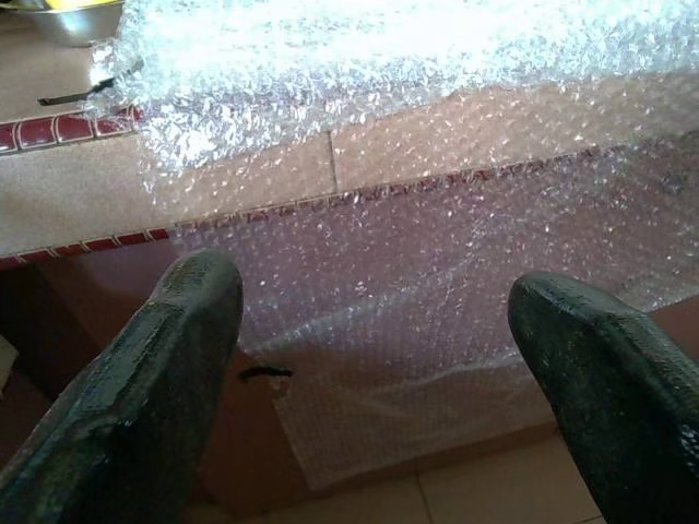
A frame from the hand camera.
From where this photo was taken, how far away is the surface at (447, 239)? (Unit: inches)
12.9

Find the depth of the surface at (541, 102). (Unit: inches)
9.7

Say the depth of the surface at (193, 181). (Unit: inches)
10.1

